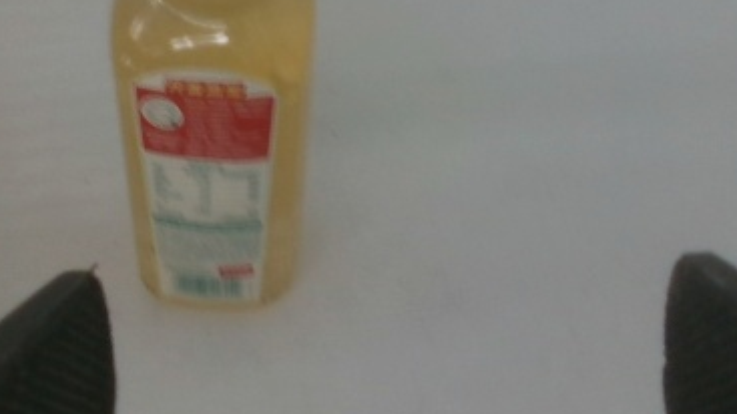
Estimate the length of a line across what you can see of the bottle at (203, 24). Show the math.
Physical span ≈ 5.7 cm
Endpoints: (113, 19), (312, 32)
Span in pixels = √((312 - 113)² + (32 - 19)²) = 199 px
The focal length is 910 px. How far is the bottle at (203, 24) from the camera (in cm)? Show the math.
Distance from the camera = focal length × physical span / span in pixels = 910 × 5.7 / 199 = 26.1 cm
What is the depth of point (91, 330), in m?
0.110
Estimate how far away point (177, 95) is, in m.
0.260
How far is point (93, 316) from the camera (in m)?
0.111
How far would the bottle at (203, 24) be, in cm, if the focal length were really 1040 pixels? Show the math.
Distance from the camera = focal length × physical span / span in pixels = 1040 × 5.7 / 199 = 29.8 cm
